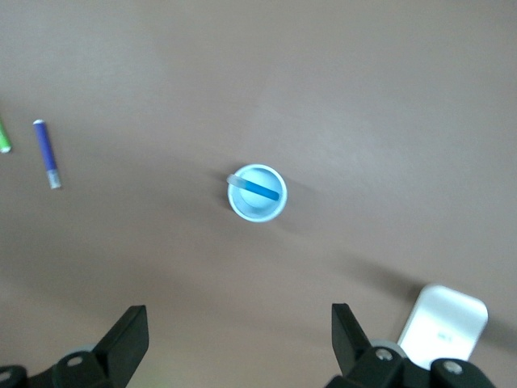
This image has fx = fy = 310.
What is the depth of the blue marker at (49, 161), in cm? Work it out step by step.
True span ≈ 13.4 cm
Edges: (38, 119), (57, 188)
Apparent span = sqrt((57 - 38)^2 + (188 - 119)^2) = 72 px
Depth = focal length * true span / apparent span = 310 * 13.4 / 72 = 57.7 cm
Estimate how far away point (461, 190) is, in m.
0.56
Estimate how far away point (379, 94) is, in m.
0.55
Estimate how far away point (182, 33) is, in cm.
56.3
